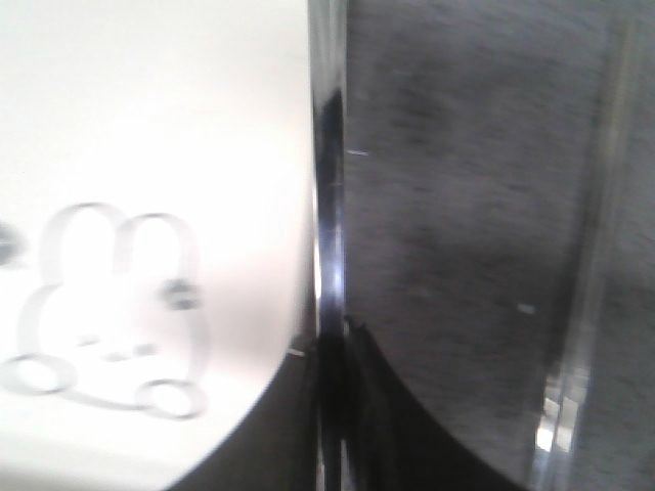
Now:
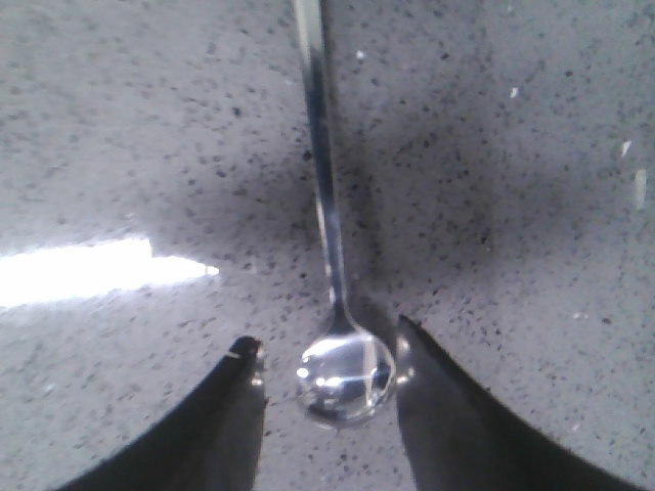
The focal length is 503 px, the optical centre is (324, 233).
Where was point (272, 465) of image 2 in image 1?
out of view
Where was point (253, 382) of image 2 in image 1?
on the gripper
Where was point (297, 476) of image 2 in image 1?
out of view
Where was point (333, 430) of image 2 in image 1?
out of view
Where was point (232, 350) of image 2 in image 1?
on the gripper
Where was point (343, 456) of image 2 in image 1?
out of view
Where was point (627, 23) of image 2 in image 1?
out of view
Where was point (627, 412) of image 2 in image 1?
out of view
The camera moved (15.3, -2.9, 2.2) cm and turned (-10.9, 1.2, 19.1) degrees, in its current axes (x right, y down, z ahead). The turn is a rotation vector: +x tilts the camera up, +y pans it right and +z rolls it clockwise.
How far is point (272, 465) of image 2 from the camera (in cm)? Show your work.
In image 1: out of view, so can't triangulate
Estimated depth ≈ 19.2 cm
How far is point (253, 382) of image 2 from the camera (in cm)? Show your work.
In image 1: it moves with the camera, so can't triangulate
Estimated depth ≈ 9.9 cm
